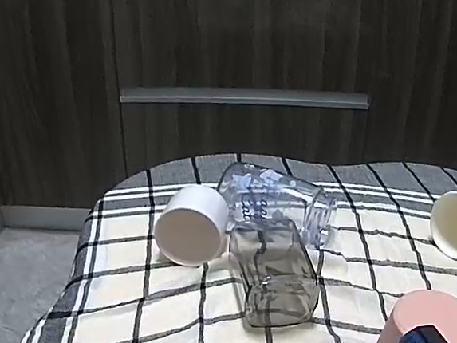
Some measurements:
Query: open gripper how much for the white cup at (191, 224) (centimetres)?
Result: Roughly 7.4 cm.
